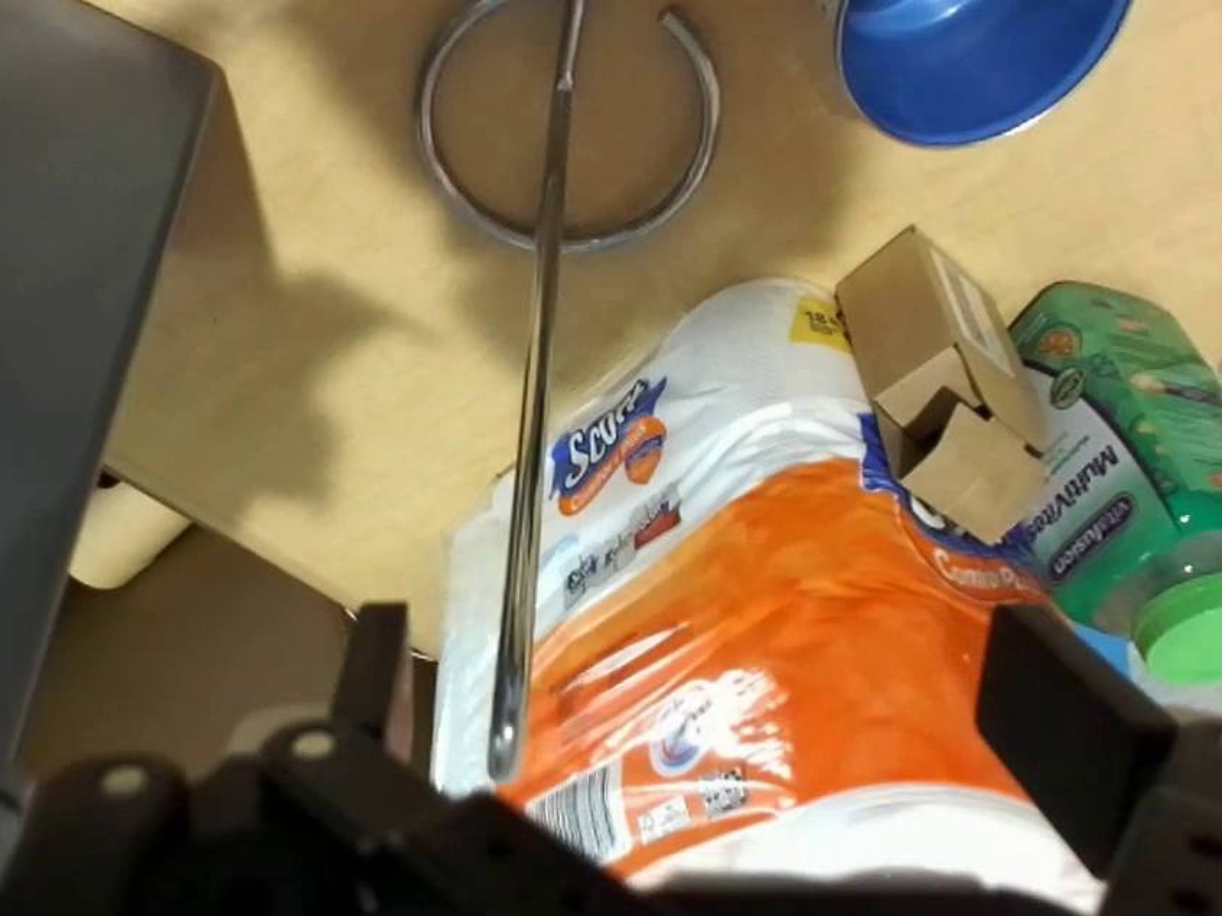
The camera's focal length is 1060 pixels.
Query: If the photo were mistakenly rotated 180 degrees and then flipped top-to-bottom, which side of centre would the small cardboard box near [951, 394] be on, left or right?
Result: left
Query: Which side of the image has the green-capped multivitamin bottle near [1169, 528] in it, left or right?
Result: right
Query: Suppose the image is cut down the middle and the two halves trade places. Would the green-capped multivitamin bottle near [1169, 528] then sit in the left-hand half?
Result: yes
